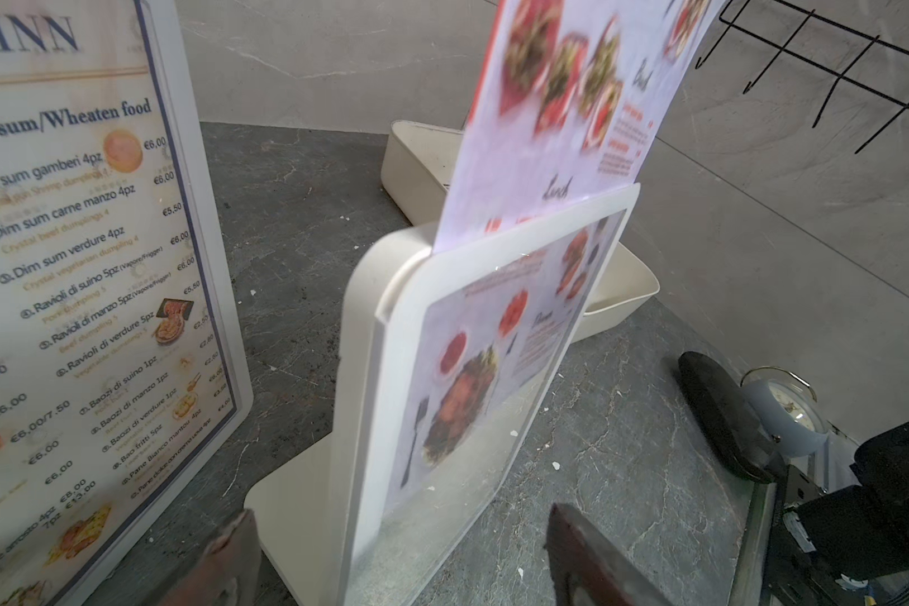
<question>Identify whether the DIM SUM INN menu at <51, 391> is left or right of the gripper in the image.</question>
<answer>left</answer>
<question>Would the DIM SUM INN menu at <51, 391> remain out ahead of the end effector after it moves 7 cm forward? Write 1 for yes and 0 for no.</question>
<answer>0</answer>
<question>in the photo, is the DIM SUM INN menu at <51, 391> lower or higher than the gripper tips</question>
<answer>higher</answer>
